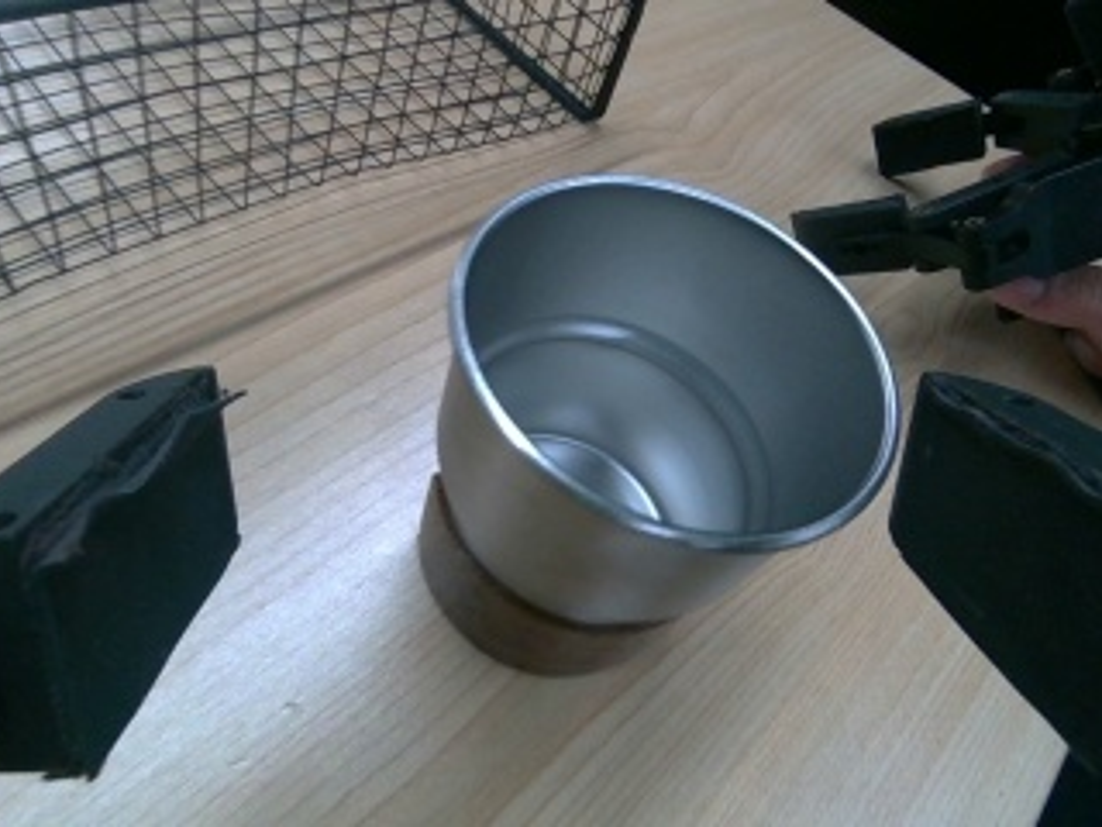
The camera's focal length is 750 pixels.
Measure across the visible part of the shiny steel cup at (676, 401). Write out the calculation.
Physical size ≈ 7.8 cm
Endpoints: (442, 401), (897, 401)
Apparent size = 897 − 442 = 455 px
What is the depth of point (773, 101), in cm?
34.7
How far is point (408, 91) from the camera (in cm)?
28.4
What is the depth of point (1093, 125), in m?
0.224
